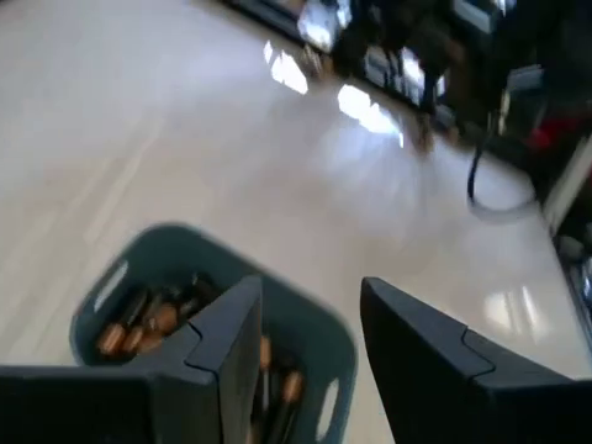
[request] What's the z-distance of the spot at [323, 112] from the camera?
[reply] About 50.1 centimetres from the camera.
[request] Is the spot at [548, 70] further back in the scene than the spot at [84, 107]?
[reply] Yep.
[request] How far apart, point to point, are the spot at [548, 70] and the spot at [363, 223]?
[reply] Best guess: 22.3 centimetres.
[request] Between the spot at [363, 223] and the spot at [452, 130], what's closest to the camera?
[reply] Closer: the spot at [363, 223]
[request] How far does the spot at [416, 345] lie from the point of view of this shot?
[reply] Depth: 7.3 centimetres.
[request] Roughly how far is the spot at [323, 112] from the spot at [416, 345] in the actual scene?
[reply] Roughly 45.7 centimetres.
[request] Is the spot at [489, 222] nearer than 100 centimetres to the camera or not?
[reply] Yep.
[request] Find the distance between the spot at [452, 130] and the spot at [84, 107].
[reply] Just about 52.2 centimetres.
